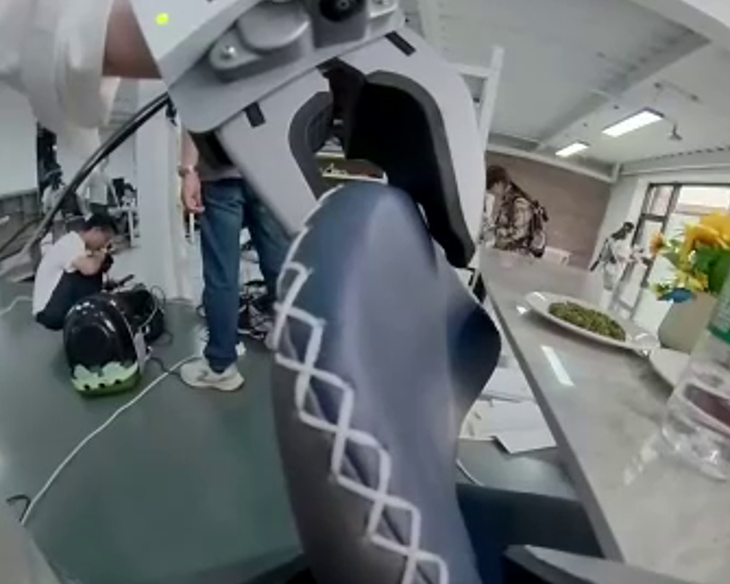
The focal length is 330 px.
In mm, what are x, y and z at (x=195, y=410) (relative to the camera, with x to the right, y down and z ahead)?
(-723, 456, 1256)

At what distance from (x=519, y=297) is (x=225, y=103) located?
0.36 meters

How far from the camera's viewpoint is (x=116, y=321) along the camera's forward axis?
1.31 m

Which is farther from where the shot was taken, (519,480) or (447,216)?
(519,480)

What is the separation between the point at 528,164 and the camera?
5.21m

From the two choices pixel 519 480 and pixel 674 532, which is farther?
pixel 519 480

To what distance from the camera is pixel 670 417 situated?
12.5 centimetres

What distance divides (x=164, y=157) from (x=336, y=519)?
9.009 ft

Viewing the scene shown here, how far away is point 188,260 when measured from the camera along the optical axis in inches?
101.24

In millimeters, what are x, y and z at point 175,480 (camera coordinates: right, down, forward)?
(-651, 574, 905)

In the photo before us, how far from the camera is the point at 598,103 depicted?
10.982 ft

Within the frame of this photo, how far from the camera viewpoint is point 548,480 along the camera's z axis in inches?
37.22

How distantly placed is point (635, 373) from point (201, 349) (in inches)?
75.85

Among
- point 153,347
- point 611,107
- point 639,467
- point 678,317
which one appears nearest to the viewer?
point 639,467

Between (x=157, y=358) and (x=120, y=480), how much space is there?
33.39 inches

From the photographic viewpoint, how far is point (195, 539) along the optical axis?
712mm

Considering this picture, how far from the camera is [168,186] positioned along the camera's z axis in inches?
89.77

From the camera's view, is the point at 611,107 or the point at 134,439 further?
the point at 611,107

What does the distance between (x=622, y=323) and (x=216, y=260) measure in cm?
131.6

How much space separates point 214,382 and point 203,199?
0.77 m

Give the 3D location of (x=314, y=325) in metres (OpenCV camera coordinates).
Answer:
(-0.011, 0.007, 0.070)

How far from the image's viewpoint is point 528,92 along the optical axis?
12.985 ft

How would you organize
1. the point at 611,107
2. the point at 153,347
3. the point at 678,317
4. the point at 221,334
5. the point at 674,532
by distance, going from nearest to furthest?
the point at 674,532
the point at 678,317
the point at 221,334
the point at 153,347
the point at 611,107
